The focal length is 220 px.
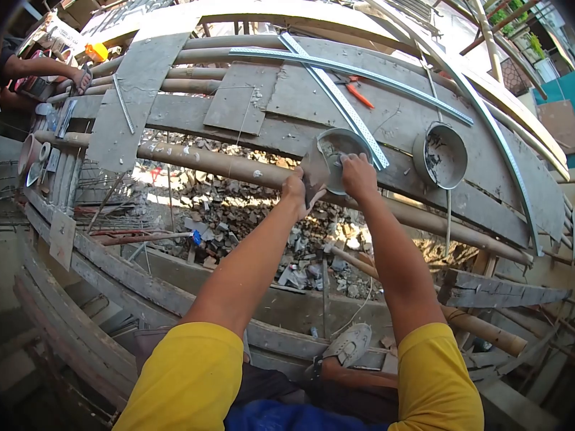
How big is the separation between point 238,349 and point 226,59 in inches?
30.71

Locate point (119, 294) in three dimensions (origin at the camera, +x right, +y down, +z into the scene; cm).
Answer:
(-58.3, 27.4, 56.6)

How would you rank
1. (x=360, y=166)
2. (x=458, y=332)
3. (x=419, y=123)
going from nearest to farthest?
(x=360, y=166) < (x=419, y=123) < (x=458, y=332)

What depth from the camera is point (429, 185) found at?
1.893 feet

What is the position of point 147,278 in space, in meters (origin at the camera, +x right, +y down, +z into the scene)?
(-0.451, 0.203, 0.585)

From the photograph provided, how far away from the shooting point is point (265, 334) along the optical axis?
1.913ft

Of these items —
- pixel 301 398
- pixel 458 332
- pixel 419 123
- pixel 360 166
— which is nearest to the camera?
pixel 301 398

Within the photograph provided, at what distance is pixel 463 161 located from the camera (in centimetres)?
55.4

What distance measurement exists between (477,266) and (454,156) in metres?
0.511

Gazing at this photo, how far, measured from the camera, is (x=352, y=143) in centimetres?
58.3

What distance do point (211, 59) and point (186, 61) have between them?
107 millimetres

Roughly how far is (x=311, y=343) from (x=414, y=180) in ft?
1.903

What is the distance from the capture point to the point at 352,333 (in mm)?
591

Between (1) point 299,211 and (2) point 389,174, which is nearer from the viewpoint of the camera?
(1) point 299,211

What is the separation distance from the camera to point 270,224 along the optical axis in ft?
1.227

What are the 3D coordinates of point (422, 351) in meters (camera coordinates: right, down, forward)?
(0.158, 0.160, 0.187)

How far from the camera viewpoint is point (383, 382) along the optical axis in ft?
0.912

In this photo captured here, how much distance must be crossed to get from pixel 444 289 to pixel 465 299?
12.2cm

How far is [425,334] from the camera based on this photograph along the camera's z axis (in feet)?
0.664

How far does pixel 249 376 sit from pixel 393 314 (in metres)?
0.269

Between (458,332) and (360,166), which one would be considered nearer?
(360,166)

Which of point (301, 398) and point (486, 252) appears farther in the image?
point (486, 252)

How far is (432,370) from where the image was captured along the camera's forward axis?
0.163m
